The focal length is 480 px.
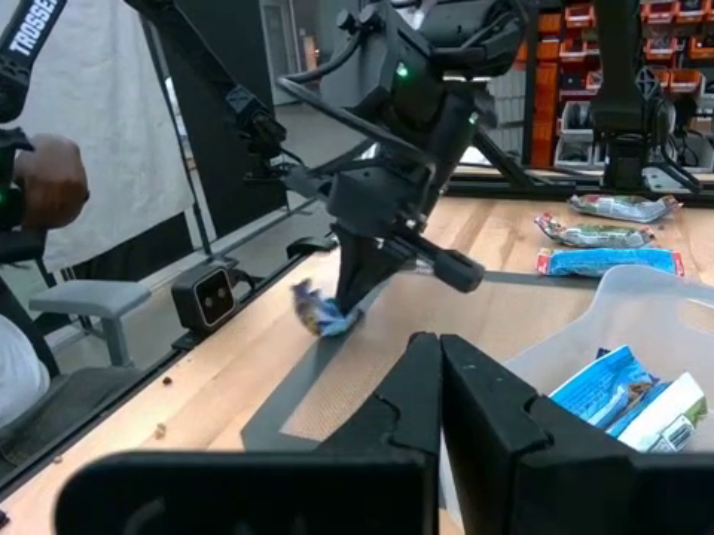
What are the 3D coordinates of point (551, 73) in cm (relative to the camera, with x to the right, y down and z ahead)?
(109.0, -108.8, 264.0)

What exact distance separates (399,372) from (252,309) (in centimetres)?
41.4

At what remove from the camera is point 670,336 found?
29.8 centimetres

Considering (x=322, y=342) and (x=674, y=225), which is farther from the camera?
(x=674, y=225)

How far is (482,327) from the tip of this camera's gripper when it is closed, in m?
0.317

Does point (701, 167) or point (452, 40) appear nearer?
point (452, 40)

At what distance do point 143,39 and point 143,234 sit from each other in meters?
0.950

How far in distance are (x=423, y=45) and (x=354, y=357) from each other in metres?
0.240

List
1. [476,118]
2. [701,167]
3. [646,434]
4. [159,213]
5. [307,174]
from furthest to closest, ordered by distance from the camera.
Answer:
[159,213] > [701,167] > [307,174] > [476,118] > [646,434]

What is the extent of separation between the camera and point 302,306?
0.438m

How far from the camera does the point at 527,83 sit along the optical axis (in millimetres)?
2729

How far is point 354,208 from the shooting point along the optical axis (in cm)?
34.9

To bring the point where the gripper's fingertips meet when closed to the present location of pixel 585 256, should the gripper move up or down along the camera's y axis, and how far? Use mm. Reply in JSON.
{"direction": "up", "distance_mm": 31}

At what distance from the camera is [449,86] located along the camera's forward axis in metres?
0.360

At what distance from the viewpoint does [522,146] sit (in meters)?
2.865

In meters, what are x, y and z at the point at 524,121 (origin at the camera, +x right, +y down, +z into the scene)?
(0.994, -0.868, 2.804)

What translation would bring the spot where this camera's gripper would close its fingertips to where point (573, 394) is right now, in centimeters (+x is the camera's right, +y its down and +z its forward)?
(11.0, 5.6, 16.9)

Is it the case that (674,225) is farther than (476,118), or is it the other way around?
(674,225)

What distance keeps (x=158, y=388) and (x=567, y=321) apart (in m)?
0.336

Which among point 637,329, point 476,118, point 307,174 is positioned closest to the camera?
point 637,329

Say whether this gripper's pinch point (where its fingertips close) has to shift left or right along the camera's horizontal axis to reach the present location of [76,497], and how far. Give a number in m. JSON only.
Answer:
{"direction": "left", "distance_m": 0.039}

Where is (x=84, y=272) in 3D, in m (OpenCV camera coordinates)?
(-1.263, 0.025, 2.331)

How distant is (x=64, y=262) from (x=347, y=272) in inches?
84.76

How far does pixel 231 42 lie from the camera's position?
3.062 meters

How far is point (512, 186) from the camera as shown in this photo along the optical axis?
723 mm

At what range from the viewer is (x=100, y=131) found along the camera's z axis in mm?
2226

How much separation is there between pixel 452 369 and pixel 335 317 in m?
0.350
